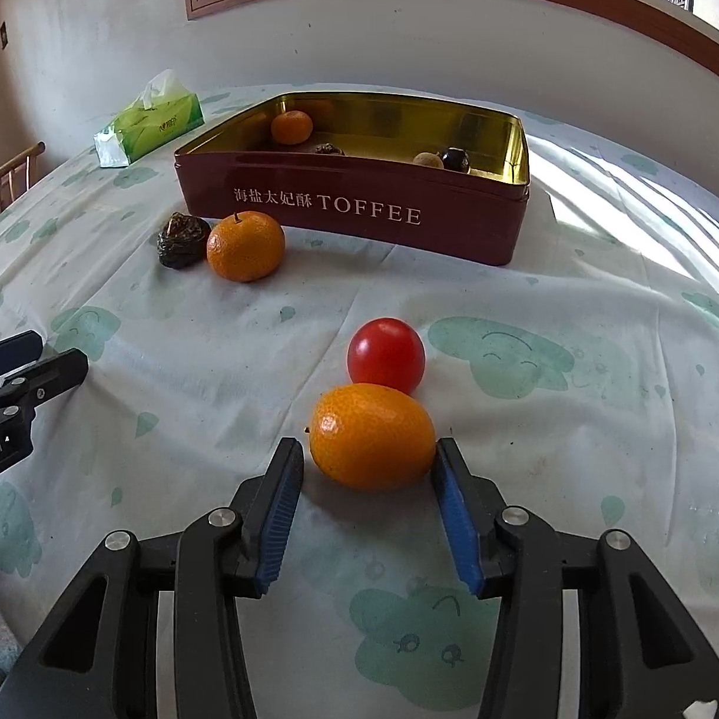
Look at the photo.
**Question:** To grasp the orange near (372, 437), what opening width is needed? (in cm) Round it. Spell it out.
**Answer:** four centimetres

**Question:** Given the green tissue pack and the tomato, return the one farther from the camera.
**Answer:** the green tissue pack

